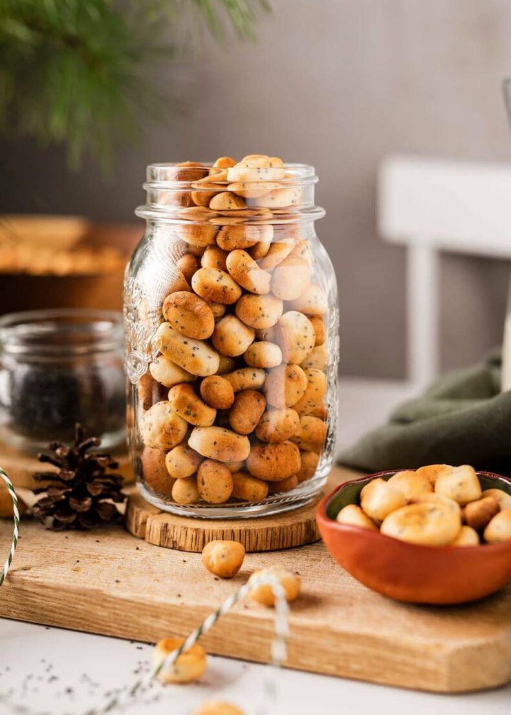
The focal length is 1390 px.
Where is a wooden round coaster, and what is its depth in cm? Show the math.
Position in the image: (228, 527)
Opposite edges: (129, 530), (314, 521)
Size in the image = √((314 − 129)² + (530 − 521)²) = 185 px
True size ≈ 7.1 cm
Depth = focal length × true size ÷ size in the image = 1390 × 7.1 ÷ 185 = 53.3 cm
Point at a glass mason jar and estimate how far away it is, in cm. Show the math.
Position in the image: (230, 341)
Opposite edges: (230, 160), (233, 514)
Size in the image = √((233 − 230)² + (514 − 160)²) = 354 px
True size ≈ 13.5 cm
Depth = focal length × true size ÷ size in the image = 1390 × 13.5 ÷ 354 = 53.0 cm
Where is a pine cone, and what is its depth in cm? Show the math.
Position in the image: (78, 486)
Opposite edges: (71, 528), (80, 425)
Size in the image = √((80 − 71)² + (528 − 425)²) = 103 px
True size ≈ 4.2 cm
Depth = focal length × true size ÷ size in the image = 1390 × 4.2 ÷ 103 = 56.7 cm
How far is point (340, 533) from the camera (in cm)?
47.3
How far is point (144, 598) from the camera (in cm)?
49.2
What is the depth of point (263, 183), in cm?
52.4
